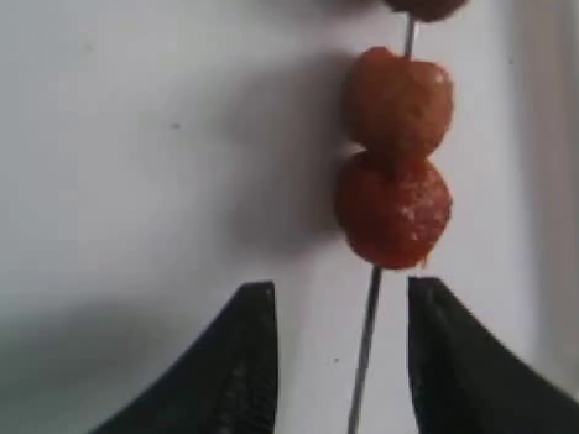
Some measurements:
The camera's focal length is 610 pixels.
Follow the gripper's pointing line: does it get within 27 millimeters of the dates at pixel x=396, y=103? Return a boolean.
false
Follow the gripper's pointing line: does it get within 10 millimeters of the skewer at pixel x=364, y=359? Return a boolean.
false
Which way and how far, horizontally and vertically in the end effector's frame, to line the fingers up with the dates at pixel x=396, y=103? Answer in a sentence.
The sideways and vertical offset from the gripper's axis to the dates at pixel x=396, y=103 is 1 centimeter to the right and 4 centimeters up.
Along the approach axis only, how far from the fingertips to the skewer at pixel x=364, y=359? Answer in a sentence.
In the pointing direction, the distance still to close between the jaws and the skewer at pixel x=364, y=359 is 3 centimeters.
